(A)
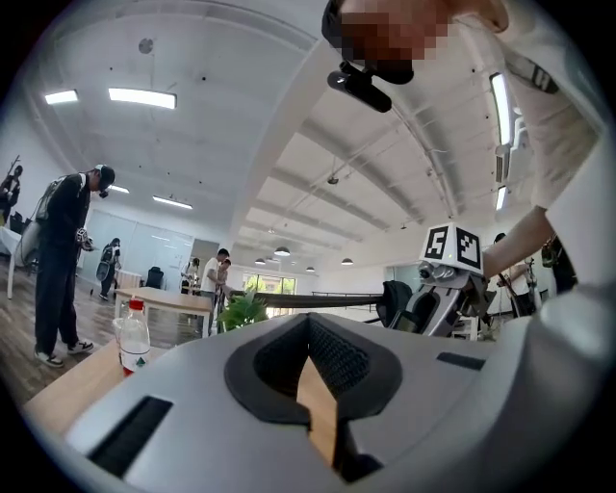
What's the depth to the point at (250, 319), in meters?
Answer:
0.41m
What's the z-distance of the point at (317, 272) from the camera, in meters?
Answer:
8.49m
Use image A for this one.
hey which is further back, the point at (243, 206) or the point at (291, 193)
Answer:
the point at (291, 193)
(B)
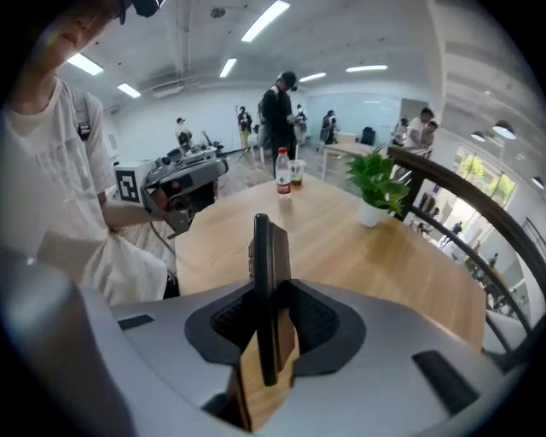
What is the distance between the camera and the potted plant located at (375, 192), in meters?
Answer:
0.34m
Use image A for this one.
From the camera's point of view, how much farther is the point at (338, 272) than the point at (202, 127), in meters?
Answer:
5.74m
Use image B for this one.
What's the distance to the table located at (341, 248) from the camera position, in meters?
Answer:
0.37m
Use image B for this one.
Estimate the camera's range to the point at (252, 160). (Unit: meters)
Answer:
3.16m
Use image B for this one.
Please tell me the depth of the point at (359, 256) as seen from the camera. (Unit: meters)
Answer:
0.34m
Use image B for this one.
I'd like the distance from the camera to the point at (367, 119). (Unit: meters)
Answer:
3.19m
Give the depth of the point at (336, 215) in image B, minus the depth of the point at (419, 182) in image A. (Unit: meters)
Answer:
-2.52m
